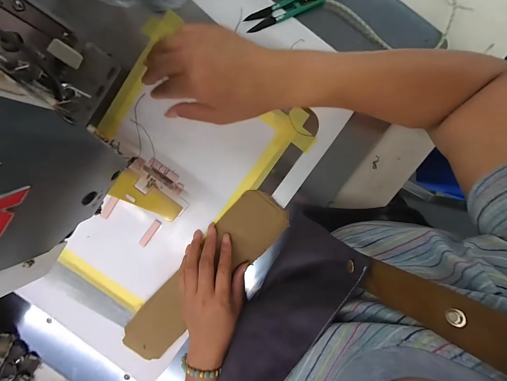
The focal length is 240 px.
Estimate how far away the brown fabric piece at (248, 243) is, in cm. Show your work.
Endpoints: (274, 200), (132, 351)
True span ~ 29.5 cm
Span in the image = sqrt((274 - 132)**2 + (351 - 200)**2) = 207 px
Depth = focal length * true span / span in the image = 240 * 29.5 / 207 = 34.2 cm
